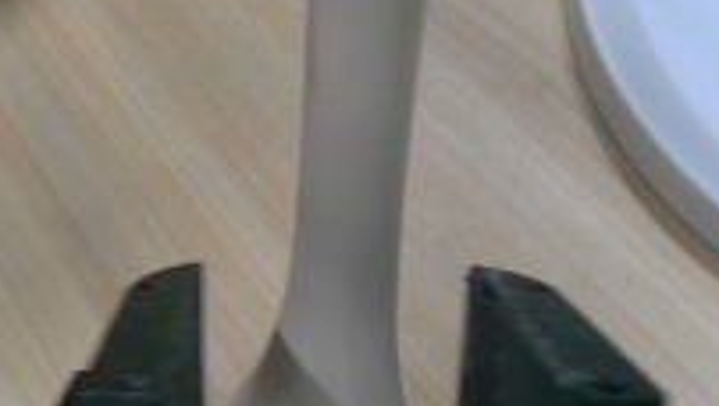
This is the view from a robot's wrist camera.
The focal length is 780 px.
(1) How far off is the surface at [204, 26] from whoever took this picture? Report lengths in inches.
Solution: 8.6 in
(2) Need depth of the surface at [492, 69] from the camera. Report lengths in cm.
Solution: 20.5 cm
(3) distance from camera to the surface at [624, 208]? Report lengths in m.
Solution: 0.184 m
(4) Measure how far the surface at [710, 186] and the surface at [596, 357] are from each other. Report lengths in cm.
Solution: 10.6 cm
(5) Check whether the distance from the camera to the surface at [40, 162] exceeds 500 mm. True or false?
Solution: false
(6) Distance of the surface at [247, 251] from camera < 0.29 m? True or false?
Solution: true
